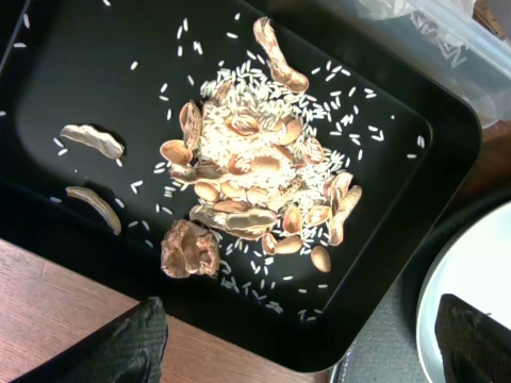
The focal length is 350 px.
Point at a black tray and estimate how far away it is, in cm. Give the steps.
Pixel: (65, 83)
Edges: (6, 51), (419, 240)
Span in pixels = √((419 - 6)² + (240 - 51)²) = 454 px
Physical span ≈ 26.2 cm
Distance from the camera = focal length × physical span / span in pixels = 350 × 26.2 / 454 = 20.2 cm
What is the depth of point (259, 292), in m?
0.241
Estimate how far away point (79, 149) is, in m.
0.210
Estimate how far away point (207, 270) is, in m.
0.216
